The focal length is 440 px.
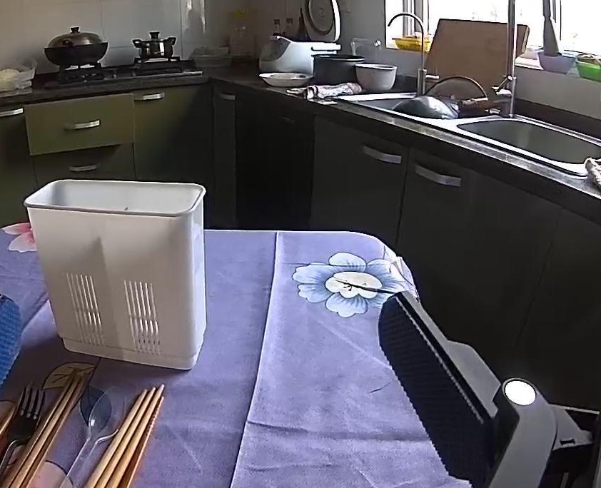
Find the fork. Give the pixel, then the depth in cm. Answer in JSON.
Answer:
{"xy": [16, 435], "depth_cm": 27.5}

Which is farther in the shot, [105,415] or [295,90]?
[295,90]

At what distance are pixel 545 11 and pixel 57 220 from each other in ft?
3.598

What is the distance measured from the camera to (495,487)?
0.185 feet

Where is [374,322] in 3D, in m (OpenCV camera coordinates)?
(0.081, 0.084, 0.463)

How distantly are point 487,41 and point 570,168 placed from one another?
2.466 feet

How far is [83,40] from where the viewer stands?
1.722 metres

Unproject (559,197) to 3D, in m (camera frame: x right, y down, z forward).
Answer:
(0.450, -0.059, 0.658)

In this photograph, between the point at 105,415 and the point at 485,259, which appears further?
the point at 485,259

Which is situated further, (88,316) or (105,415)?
(88,316)

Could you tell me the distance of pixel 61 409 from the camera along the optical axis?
0.310 metres

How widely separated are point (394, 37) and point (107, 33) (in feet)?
5.080

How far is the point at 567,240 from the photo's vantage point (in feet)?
2.158

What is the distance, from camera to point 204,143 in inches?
81.26

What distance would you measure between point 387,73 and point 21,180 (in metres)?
1.620

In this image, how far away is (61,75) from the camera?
1860 millimetres

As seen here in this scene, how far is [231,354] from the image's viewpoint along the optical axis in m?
0.406

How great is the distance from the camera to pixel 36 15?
180.1 cm
